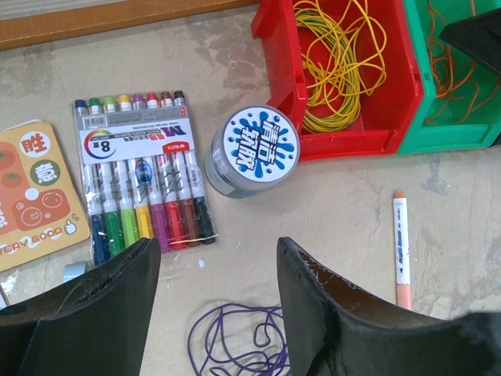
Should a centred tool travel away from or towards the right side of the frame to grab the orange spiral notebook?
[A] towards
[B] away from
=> [B]
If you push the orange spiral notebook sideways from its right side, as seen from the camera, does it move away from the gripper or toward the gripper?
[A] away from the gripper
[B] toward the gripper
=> [A]
